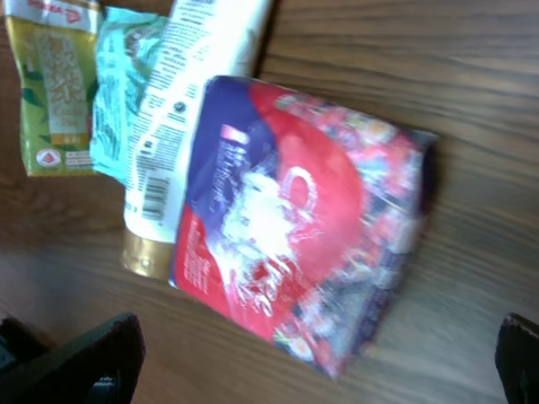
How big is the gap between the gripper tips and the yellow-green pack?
Approximately 28.5 cm
